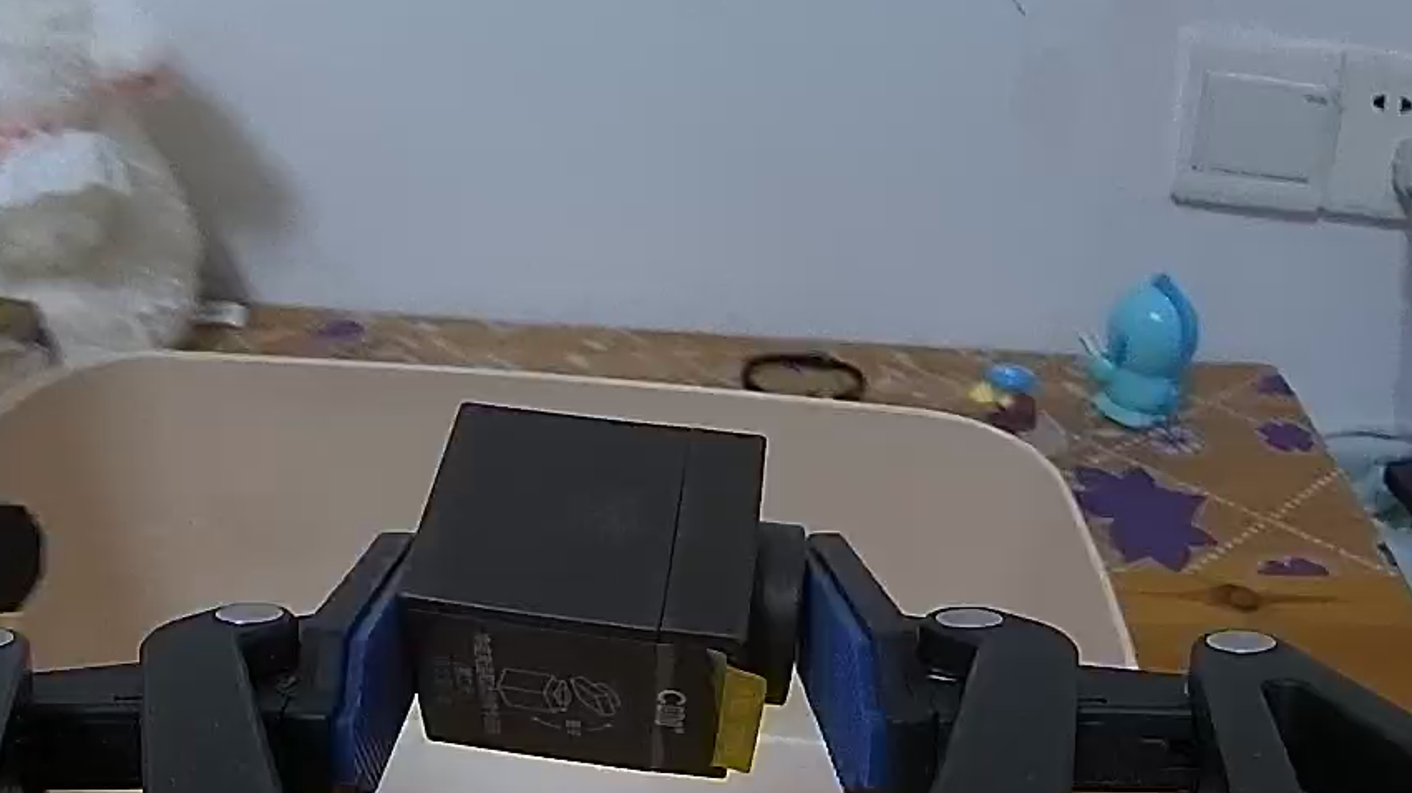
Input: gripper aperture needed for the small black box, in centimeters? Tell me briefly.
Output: In reality, the small black box is 3.5 cm wide.
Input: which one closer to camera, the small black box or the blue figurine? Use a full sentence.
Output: Between the small black box and the blue figurine, the one that comes first in depth is the small black box.
